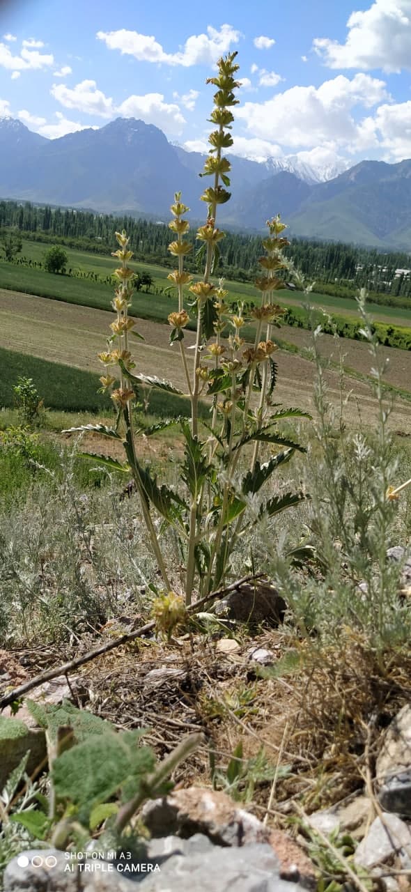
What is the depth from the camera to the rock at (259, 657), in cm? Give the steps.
Edge pixels: (248, 653), (274, 660)
Real size across the view: about 2.5 cm
Size in pixels = sqrt((274 - 248)^2 + (660 - 653)^2) = 27 px
Focal length: about 600 px
Depth = focal length * real size / size in pixels = 600 * 2.5 / 27 = 55.6 cm
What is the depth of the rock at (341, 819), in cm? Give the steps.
Edge pixels: (308, 824), (371, 801)
Real size across the view: about 4.1 cm
Size in pixels = sqrt((371 - 308)^2 + (824 - 801)^2) = 67 px
Depth = focal length * real size / size in pixels = 600 * 4.1 / 67 = 36.7 cm
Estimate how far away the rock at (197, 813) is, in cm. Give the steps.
Edge pixels: (141, 815), (267, 830)
Real size across the view: about 7.2 cm
Size in pixels = sqrt((267 - 141)^2 + (830 - 815)^2) = 127 px
Depth = focal length * real size / size in pixels = 600 * 7.2 / 127 = 34.0 cm
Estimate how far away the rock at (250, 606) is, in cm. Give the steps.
Edge pixels: (215, 607), (285, 605)
Real size across the view: about 8.0 cm
Size in pixels = sqrt((285 - 215)^2 + (607 - 605)^2) = 70 px
Depth = focal length * real size / size in pixels = 600 * 8.0 / 70 = 68.6 cm
